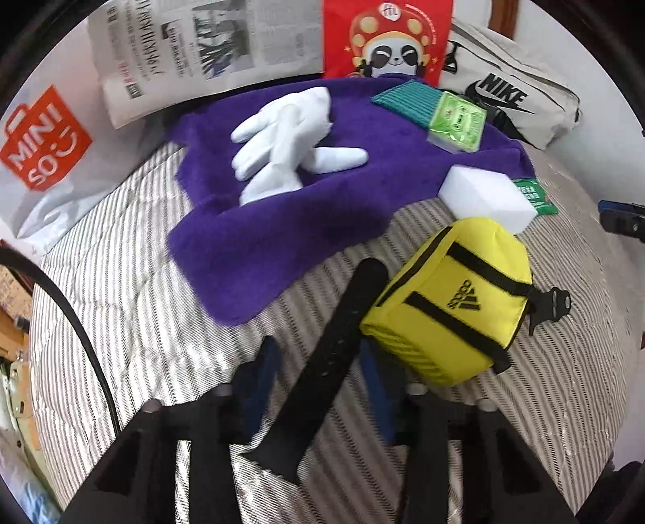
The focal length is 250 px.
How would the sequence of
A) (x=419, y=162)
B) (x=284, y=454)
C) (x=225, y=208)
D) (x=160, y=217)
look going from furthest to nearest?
(x=160, y=217) > (x=419, y=162) > (x=225, y=208) > (x=284, y=454)

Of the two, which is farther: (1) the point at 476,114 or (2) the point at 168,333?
(1) the point at 476,114

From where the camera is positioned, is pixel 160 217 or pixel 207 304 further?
pixel 160 217

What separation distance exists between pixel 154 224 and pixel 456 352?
22.7cm

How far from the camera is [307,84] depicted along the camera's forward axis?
23.4cm

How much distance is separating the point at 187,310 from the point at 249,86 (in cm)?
26.0

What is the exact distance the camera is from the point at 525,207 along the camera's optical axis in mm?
133

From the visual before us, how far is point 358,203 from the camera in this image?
137mm

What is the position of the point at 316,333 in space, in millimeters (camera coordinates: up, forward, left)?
(-28, 130, 1)

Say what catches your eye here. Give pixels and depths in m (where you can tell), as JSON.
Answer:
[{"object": "white retail carrier bag", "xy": [44, 161]}, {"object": "purple towel", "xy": [258, 242], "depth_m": 0.125}, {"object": "yellow pouch", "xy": [448, 306], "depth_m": 0.114}, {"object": "white gloves", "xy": [282, 141], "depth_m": 0.132}]

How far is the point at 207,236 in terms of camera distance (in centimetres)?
11.4

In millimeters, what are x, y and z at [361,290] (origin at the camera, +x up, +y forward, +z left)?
(-6, 141, -25)

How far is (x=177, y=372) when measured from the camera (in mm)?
116

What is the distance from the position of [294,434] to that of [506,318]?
0.12 m

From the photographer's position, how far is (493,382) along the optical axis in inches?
4.40

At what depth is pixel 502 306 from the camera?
0.11 metres

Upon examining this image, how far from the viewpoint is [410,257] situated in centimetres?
15.3

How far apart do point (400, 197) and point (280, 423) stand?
0.16 m
